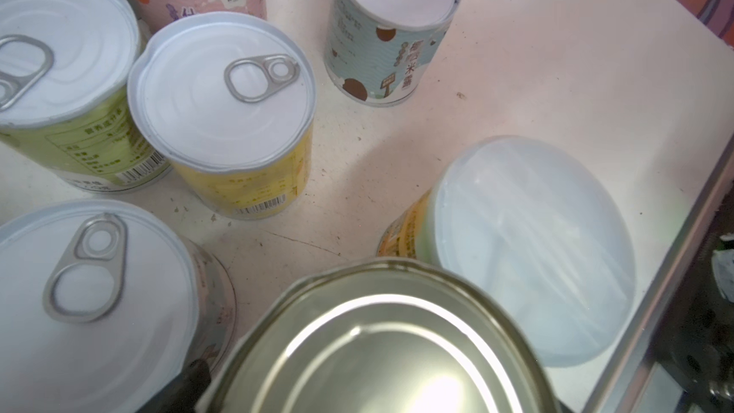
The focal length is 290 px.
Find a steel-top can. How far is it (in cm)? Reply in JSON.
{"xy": [394, 0], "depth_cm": 15.6}
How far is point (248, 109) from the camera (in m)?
0.122
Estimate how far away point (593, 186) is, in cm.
10.6
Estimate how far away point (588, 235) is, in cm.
9.9
